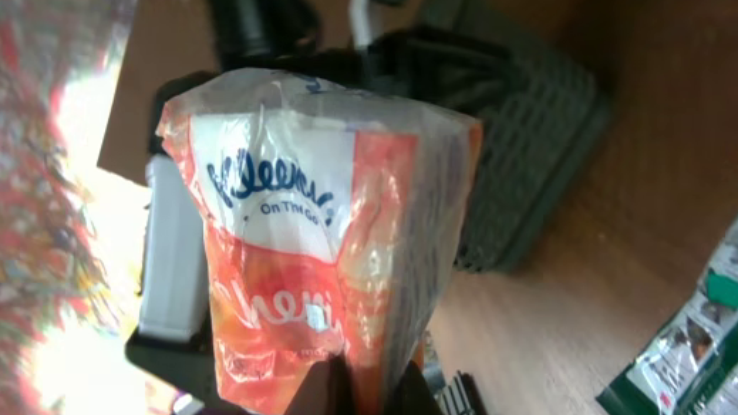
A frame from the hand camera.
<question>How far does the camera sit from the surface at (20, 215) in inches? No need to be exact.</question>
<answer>Close to 80 inches.</answer>
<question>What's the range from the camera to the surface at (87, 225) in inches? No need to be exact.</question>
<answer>81 inches, roughly.</answer>
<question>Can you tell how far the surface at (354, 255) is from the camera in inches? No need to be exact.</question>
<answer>It's roughly 3 inches from the lens.</answer>
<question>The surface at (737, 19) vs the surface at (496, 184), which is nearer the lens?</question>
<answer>It looks like the surface at (737, 19) is nearer.</answer>
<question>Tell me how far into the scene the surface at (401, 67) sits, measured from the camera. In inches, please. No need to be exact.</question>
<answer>12 inches, roughly.</answer>
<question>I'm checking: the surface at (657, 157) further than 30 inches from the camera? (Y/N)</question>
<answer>N</answer>
